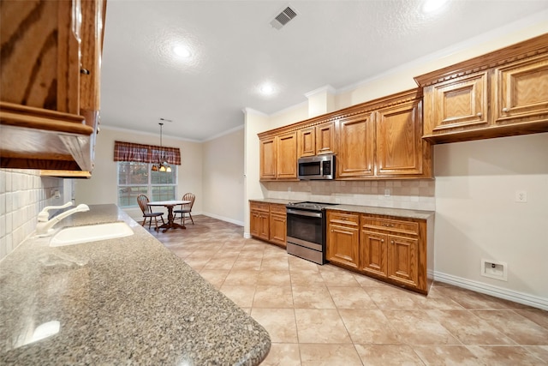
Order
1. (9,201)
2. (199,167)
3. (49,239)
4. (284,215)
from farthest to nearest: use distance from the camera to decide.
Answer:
(199,167), (284,215), (49,239), (9,201)

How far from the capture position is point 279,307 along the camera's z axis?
198cm

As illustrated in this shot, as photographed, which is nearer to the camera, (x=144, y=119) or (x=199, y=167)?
(x=144, y=119)

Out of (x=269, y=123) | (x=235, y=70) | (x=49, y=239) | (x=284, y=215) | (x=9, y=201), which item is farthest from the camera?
(x=269, y=123)

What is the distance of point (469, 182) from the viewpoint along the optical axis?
7.43 ft

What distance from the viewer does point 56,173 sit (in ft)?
4.56

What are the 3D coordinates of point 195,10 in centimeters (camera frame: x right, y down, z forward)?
(-73, -161, 192)

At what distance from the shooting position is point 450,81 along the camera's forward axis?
2.04 metres

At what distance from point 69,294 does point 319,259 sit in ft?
9.04

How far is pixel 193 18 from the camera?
2.01m

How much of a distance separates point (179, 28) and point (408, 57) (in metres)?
2.72

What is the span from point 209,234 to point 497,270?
461 cm

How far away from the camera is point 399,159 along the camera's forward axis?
2.49 meters

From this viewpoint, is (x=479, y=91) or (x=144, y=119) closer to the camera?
(x=479, y=91)

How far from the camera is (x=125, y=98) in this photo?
3.85m

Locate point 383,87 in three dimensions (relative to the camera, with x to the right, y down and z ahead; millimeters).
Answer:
(1578, -1386, 2959)

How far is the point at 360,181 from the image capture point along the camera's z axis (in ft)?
10.3

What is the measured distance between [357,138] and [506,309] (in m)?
2.28

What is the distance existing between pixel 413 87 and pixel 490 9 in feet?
2.92

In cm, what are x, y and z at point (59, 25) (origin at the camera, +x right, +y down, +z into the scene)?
(-33, -24, 31)

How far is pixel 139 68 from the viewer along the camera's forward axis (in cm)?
285

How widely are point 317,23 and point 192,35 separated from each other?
1341mm

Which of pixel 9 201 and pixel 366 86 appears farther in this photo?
pixel 366 86
